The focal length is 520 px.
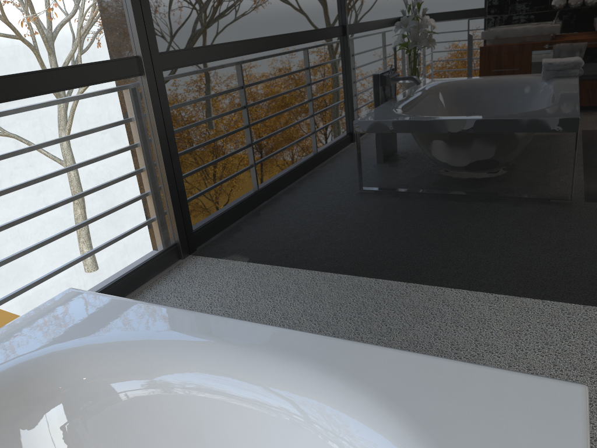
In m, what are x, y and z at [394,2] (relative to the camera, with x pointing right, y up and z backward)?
(0.36, 0.81, -1.93)

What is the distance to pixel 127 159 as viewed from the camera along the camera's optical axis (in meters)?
4.31

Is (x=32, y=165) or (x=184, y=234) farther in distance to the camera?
(x=32, y=165)

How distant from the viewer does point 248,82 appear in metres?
2.34

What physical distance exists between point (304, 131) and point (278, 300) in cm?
76

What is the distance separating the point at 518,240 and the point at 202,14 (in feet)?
5.45

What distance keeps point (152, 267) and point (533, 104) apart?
191 centimetres

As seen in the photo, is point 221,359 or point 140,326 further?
point 140,326

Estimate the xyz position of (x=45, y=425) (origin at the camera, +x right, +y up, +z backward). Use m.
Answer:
(-0.56, -0.45, -1.13)

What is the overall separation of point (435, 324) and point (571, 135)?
85 centimetres

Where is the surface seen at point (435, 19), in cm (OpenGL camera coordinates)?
(50, 73, -189)

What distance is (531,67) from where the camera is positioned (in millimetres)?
1811

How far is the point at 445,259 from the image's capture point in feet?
7.30

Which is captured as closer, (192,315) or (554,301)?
(192,315)

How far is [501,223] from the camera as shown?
206 centimetres

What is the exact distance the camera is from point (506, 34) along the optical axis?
5.94ft

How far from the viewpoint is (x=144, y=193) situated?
651 cm

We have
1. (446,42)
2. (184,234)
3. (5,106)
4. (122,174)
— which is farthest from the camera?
(122,174)

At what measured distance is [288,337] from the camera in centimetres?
115

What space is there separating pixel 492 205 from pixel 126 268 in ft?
15.7

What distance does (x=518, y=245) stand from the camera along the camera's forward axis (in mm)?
2061

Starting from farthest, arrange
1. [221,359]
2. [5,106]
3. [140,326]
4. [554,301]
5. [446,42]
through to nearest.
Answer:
1. [5,106]
2. [554,301]
3. [446,42]
4. [140,326]
5. [221,359]

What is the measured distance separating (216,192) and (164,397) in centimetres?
161
